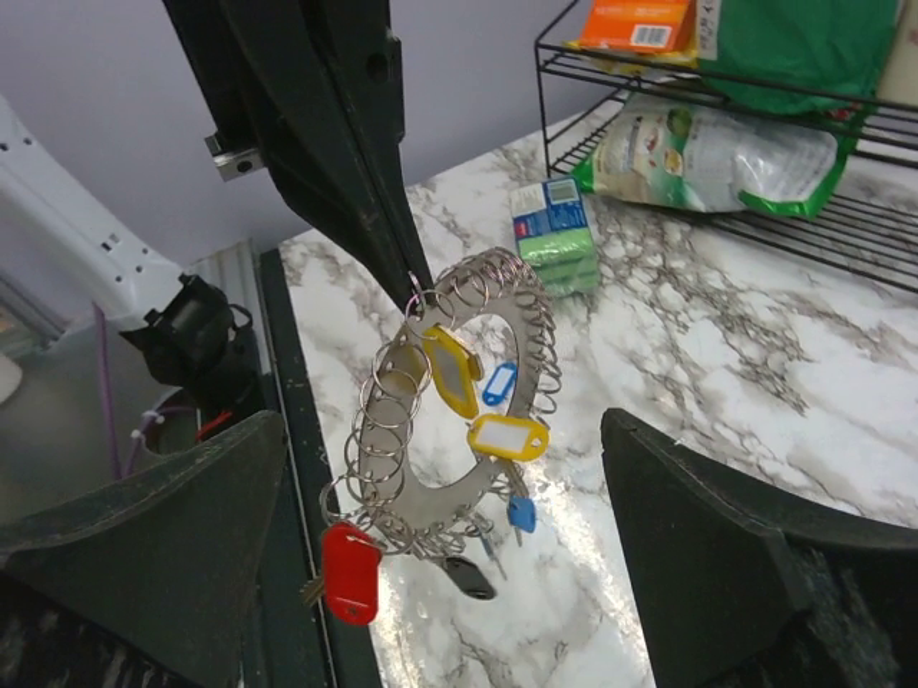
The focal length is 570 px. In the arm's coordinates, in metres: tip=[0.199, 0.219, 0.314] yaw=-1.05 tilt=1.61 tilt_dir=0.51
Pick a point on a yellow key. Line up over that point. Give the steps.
Yellow key: pixel (508, 437)
Spot straight below the gripper: (554, 681)
Error right in the image: about 0.008 m (measured in the arm's xy plane; from this camera angle, the point appears left of the landing spot)
Error up in the image: about 0.043 m
Image right, in the arm's axes = (cos(yaw), sin(yaw)) = (cos(-1.05), sin(-1.05)) = (0.498, -0.867)
Image up, in the arm's axes = (-sin(yaw), cos(yaw)) = (0.867, 0.498)
Move = error right * image right + error up * image up = 0.008 * (0.498, -0.867) + 0.043 * (0.867, 0.498) = (0.041, 0.014) m
New position = tip + move = (0.199, 0.219) + (0.041, 0.014) = (0.240, 0.233) m
Length of the move = sqrt(0.041^2 + 0.014^2) = 0.043 m
Lined up to begin with (within 0.02 m)? 0.043 >= 0.02, so no
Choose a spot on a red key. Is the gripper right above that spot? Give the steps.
Red key: pixel (352, 558)
Spot straight below the gripper: (554, 681)
Error right in the image: about -0.053 m
Error up in the image: about -0.002 m
Image right, in the arm's axes = (cos(yaw), sin(yaw)) = (cos(-1.05), sin(-1.05)) = (0.498, -0.867)
Image up, in the arm's axes = (-sin(yaw), cos(yaw)) = (0.867, 0.498)
Move = error right * image right + error up * image up = -0.053 * (0.498, -0.867) + (-0.002) * (0.867, 0.498) = (-0.028, 0.045) m
New position = tip + move = (0.199, 0.219) + (-0.028, 0.045) = (0.171, 0.264) m
Length of the move = sqrt((-0.028)^2 + 0.045^2) = 0.053 m
Lined up (within 0.02 m)? 0.053 >= 0.02, so no
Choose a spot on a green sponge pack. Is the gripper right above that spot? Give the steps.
Green sponge pack: pixel (552, 232)
Spot straight below the gripper: (554, 681)
Error right in the image: about 0.050 m
Error up in the image: about 0.378 m
Image right, in the arm's axes = (cos(yaw), sin(yaw)) = (cos(-1.05), sin(-1.05)) = (0.498, -0.867)
Image up, in the arm's axes = (-sin(yaw), cos(yaw)) = (0.867, 0.498)
Move = error right * image right + error up * image up = 0.050 * (0.498, -0.867) + 0.378 * (0.867, 0.498) = (0.353, 0.145) m
New position = tip + move = (0.199, 0.219) + (0.353, 0.145) = (0.552, 0.364) m
Length of the move = sqrt(0.353^2 + 0.145^2) = 0.382 m
Lined up (within 0.02 m)? 0.382 >= 0.02, so no
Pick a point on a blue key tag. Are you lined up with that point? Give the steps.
Blue key tag: pixel (498, 387)
Spot straight below the gripper: (554, 681)
Error right in the image: about -0.024 m
Error up in the image: about 0.244 m
Image right, in the arm's axes = (cos(yaw), sin(yaw)) = (cos(-1.05), sin(-1.05)) = (0.498, -0.867)
Image up, in the arm's axes = (-sin(yaw), cos(yaw)) = (0.867, 0.498)
Move = error right * image right + error up * image up = -0.024 * (0.498, -0.867) + 0.244 * (0.867, 0.498) = (0.200, 0.142) m
New position = tip + move = (0.199, 0.219) + (0.200, 0.142) = (0.399, 0.361) m
Length of the move = sqrt(0.200^2 + 0.142^2) = 0.245 m
Lined up (within 0.02 m)? 0.245 >= 0.02, so no
